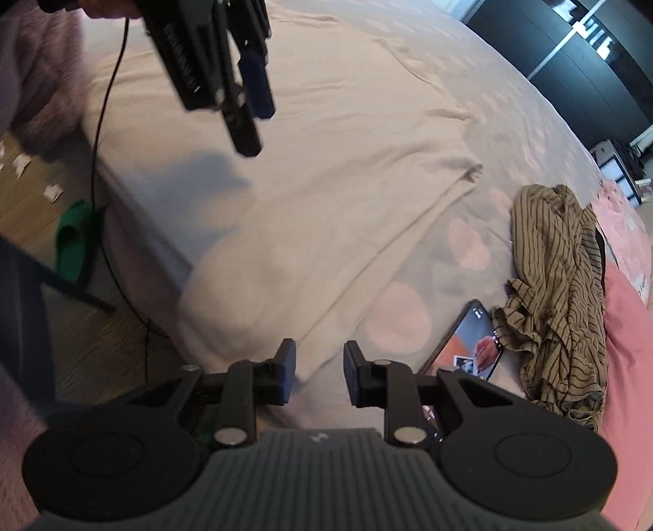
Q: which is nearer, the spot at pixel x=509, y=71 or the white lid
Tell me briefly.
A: There isn't a white lid in this view.
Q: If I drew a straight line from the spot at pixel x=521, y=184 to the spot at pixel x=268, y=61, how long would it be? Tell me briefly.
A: It's about 49.3 centimeters.
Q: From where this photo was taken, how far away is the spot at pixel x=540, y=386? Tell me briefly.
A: Looks like 28.7 centimeters.
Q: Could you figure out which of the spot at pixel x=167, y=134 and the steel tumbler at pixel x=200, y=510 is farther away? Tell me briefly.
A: I can't spot any steel tumbler.
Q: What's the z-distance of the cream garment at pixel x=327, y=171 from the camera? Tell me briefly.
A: Maybe 30.3 centimeters.
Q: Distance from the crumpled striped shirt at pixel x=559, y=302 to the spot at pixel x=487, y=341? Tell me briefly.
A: Close to 16.3 centimeters.
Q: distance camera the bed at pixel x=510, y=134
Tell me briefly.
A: The camera is 56.3 centimeters from the bed at pixel x=510, y=134.
